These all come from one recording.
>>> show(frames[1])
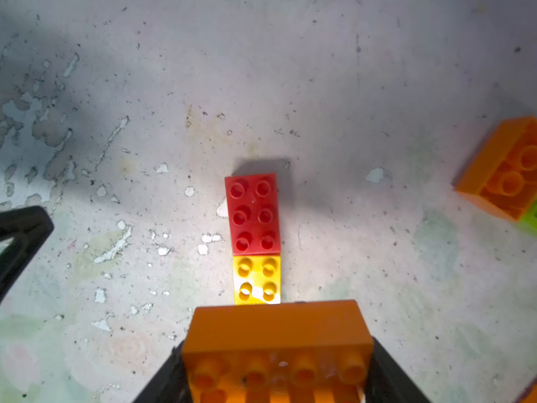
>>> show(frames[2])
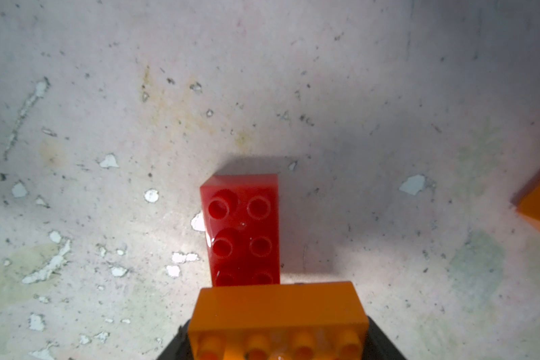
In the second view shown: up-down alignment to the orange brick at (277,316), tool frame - up: 1.7 centimeters
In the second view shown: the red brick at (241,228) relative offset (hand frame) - left: 1.4 centimeters; up: 3.4 centimeters; forward: 1.7 centimeters
